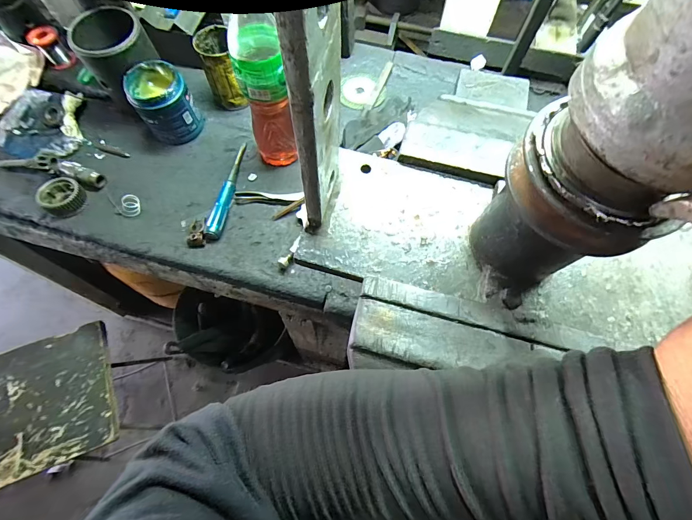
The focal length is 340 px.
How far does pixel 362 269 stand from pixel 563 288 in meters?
0.146

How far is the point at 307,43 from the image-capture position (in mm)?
121

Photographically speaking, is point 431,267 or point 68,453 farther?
point 68,453

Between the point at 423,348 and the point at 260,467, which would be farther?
the point at 423,348

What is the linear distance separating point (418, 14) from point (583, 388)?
250.6 cm

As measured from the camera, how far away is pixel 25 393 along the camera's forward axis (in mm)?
755

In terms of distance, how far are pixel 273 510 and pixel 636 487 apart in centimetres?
14.4

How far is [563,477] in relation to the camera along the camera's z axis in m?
0.117

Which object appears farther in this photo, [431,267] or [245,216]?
[245,216]

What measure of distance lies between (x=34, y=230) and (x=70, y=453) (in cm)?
48.2

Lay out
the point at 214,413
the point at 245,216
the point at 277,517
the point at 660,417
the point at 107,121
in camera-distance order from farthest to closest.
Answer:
1. the point at 107,121
2. the point at 245,216
3. the point at 214,413
4. the point at 277,517
5. the point at 660,417

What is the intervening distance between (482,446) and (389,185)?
0.631 feet

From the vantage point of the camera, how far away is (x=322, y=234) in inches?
10.10

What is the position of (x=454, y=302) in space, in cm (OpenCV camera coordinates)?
(7.2, 2.8, 22.4)

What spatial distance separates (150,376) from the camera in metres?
1.326

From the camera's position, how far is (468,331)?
21.8 cm

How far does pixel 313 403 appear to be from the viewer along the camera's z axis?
0.176m

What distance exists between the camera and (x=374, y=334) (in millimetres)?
219

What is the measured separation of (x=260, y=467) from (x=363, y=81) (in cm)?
70.9

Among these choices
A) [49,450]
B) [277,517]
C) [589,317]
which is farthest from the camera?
[49,450]

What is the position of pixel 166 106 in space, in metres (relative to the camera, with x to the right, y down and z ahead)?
(-0.291, -0.249, 0.551)

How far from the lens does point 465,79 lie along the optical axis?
1.607ft

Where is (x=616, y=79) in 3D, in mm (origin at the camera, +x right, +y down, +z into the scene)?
(92, -61, 115)
